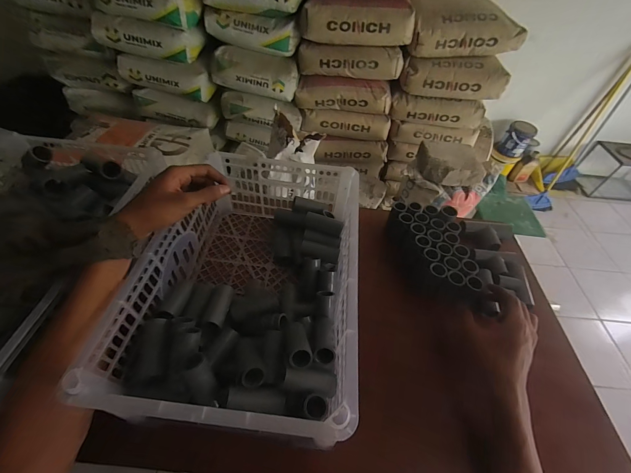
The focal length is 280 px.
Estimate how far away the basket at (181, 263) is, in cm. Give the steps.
Edges: (61, 380), (358, 380)
True size: about 45.3 cm
Size in the image = 358 - 61 = 297 px
Depth = focal length * true size / size in the image = 280 * 45.3 / 297 = 42.7 cm
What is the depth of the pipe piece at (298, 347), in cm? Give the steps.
Edges: (289, 322), (303, 368)
True size: about 6.3 cm
Size in the image = sqrt((303 - 289)^2 + (368 - 322)^2) = 48 px
Depth = focal length * true size / size in the image = 280 * 6.3 / 48 = 36.8 cm
